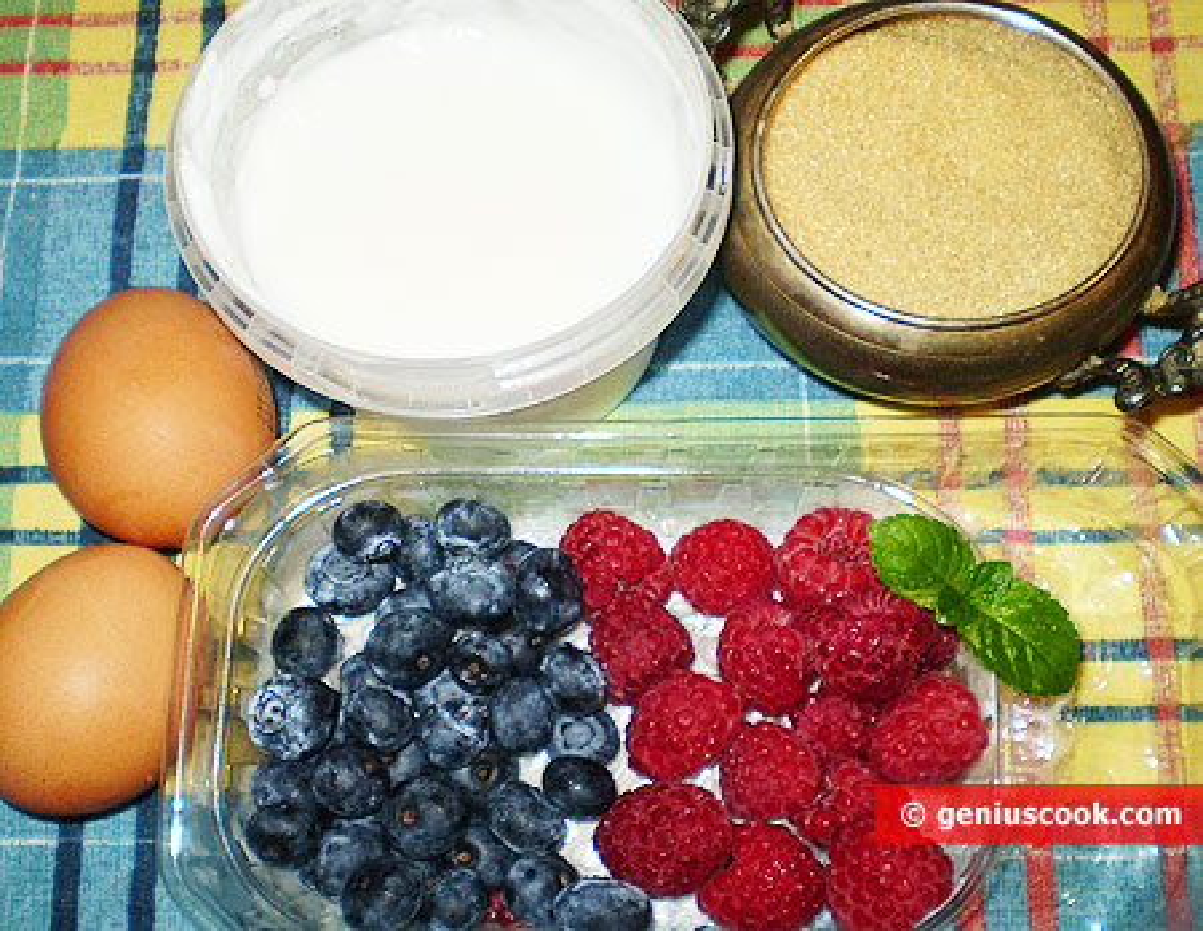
The mint sprig lies at roughly 0.364 m from the camera.
The distance from the camera to the brown egg located at (x=151, y=413) is 0.369 m.
The raspberry located at (x=664, y=838) lies at roughly 0.346 m from the camera.
Measured from the camera, the blueberry located at (x=346, y=581) is 0.370 m away.
The segment joining the raspberry located at (x=664, y=838) and the brown sugar located at (x=953, y=167) has a length of 0.141 m.
